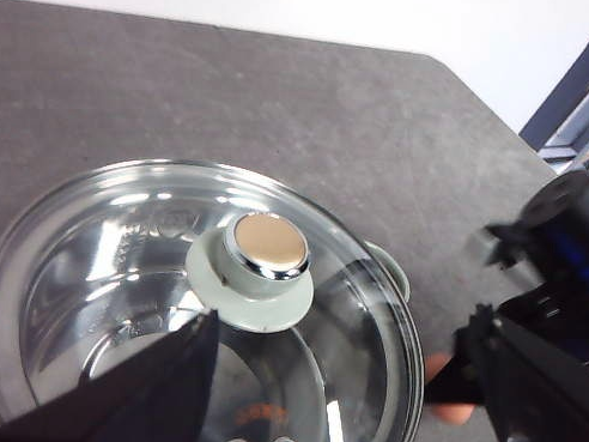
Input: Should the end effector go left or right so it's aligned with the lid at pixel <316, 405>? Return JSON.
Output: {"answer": "left"}
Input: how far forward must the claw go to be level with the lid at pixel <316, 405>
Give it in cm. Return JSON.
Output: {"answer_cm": 19.0}
